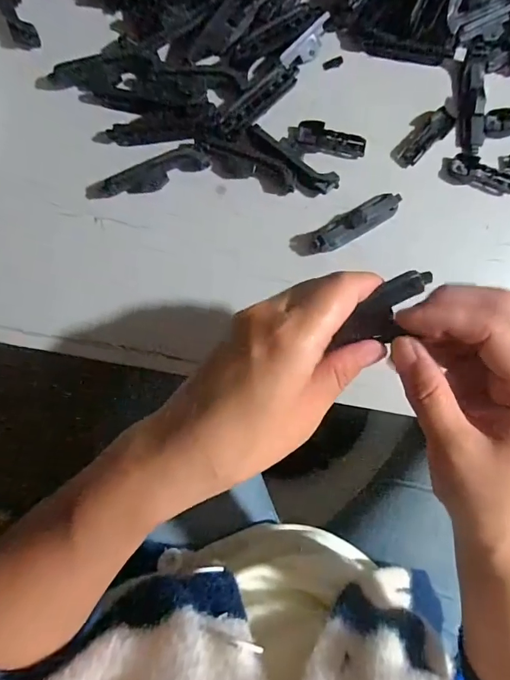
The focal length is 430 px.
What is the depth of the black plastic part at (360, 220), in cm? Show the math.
Edges: (309, 249), (401, 197)
Physical size ≈ 7.7 cm
Size in the image = sqrt((401 - 309)^2 + (249 - 197)^2) = 106 px
Distance from the camera = focal length * physical size / size in the image = 430 * 7.7 / 106 = 31.2 cm
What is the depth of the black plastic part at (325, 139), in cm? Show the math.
Edges: (287, 135), (366, 143)
Physical size ≈ 5.8 cm
Size in the image = sqrt((366 - 287)^2 + (143 - 135)^2) = 79 px
Distance from the camera = focal length * physical size / size in the image = 430 * 5.8 / 79 = 31.6 cm
